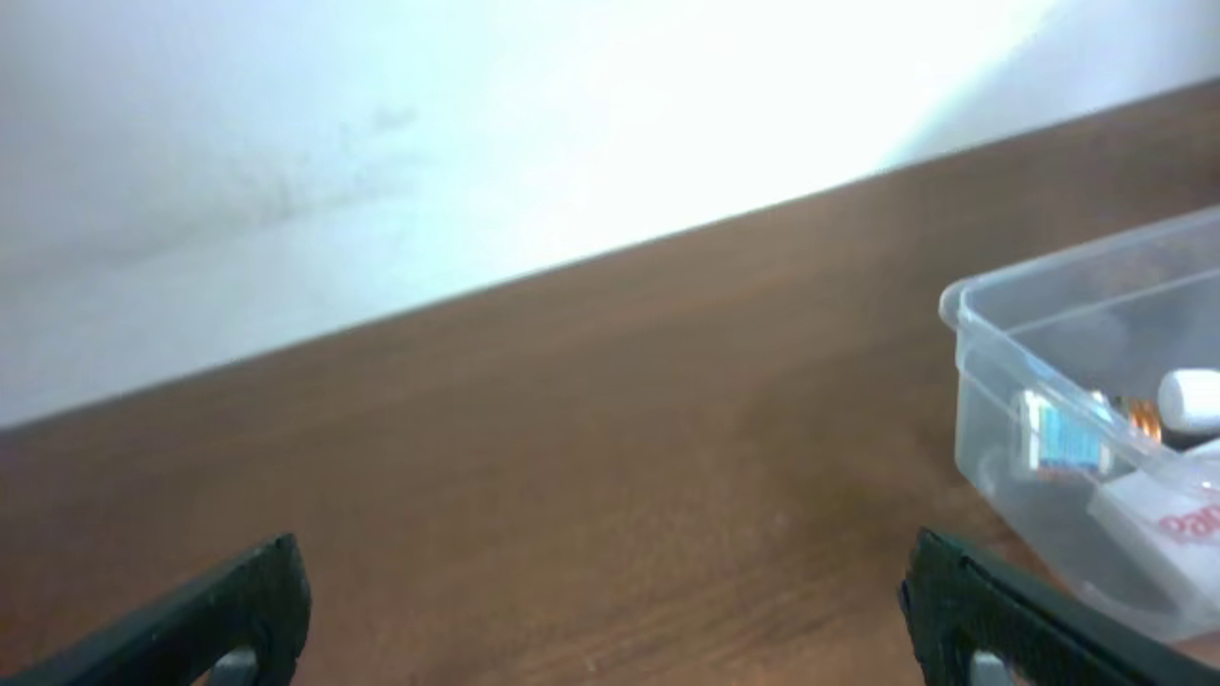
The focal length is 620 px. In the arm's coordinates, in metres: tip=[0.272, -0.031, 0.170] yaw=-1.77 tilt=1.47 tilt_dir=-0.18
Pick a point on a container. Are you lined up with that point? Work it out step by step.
Container: pixel (1077, 322)
Where the gripper would land if lowered straight down: below the picture
Offset right in the picture ≈ 0.206 m
Offset up in the picture ≈ 0.195 m
Picture right, in the arm's axes = (cos(yaw), sin(yaw)) = (cos(-1.77), sin(-1.77)) = (-0.198, -0.980)
Picture up, in the arm's axes = (-sin(yaw), cos(yaw)) = (0.980, -0.198)
Move = offset right × picture right + offset up × picture up = 0.206 × (-0.198, -0.980) + 0.195 × (0.980, -0.198) = (0.150, -0.240) m
Target = tip + move = (0.272, -0.031) + (0.150, -0.240) = (0.422, -0.271) m
Distance to move = √(0.150² + (-0.240)²) = 0.283 m
Lined up (within 0.02 m)? 0.283 ≥ 0.02, so no
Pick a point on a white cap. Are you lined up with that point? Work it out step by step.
White cap: pixel (1188, 397)
Where the gripper would land if lowered straight down: below the picture
Offset right in the picture ≈ 0.246 m
Offset up in the picture ≈ 0.170 m
Picture right, in the arm's axes = (cos(yaw), sin(yaw)) = (cos(-1.77), sin(-1.77)) = (-0.198, -0.980)
Picture up, in the arm's axes = (-sin(yaw), cos(yaw)) = (0.980, -0.198)
Move = offset right × picture right + offset up × picture up = 0.246 × (-0.198, -0.980) + 0.170 × (0.980, -0.198) = (0.118, -0.275) m
Target = tip + move = (0.272, -0.031) + (0.118, -0.275) = (0.390, -0.306) m
Distance to move = √(0.118² + (-0.275)²) = 0.299 m
Lined up (within 0.02 m)? 0.299 ≥ 0.02, so no
